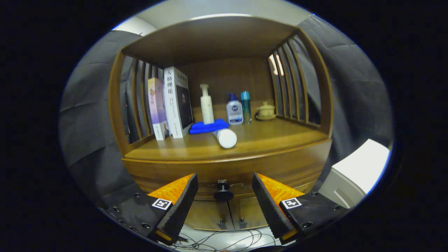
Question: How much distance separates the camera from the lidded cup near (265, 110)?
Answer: 0.43 m.

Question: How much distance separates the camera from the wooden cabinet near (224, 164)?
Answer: 0.20 m.

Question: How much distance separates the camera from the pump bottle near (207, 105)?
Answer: 0.42 m.

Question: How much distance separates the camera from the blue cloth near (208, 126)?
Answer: 0.38 m.

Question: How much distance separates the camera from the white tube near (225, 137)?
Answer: 0.22 m.

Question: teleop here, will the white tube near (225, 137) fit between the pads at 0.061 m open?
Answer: Yes.

